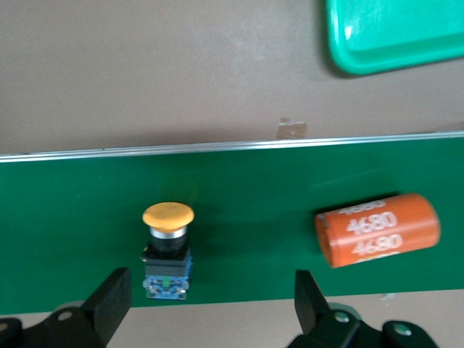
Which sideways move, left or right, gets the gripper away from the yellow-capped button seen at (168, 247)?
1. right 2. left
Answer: 1.
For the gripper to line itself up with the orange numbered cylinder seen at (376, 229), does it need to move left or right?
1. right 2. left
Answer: 1.
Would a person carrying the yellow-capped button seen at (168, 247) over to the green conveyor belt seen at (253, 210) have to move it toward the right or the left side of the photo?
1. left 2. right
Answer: 2.
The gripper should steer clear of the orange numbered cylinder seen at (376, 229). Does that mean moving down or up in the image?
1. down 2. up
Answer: 1.
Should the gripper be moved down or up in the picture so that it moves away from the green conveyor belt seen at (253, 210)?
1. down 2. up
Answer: 1.
